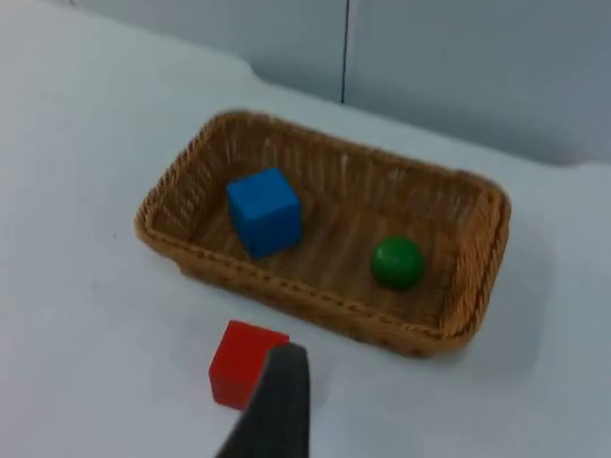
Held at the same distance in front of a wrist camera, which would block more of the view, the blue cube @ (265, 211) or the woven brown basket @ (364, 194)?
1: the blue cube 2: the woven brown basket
2

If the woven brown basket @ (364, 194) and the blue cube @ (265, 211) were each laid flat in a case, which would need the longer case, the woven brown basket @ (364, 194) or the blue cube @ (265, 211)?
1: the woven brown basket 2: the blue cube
1

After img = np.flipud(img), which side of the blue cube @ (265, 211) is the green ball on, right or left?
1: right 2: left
1

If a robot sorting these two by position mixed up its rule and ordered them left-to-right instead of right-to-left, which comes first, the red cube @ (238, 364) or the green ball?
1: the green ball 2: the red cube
2

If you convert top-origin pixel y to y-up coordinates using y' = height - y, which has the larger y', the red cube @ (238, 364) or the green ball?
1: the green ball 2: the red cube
1

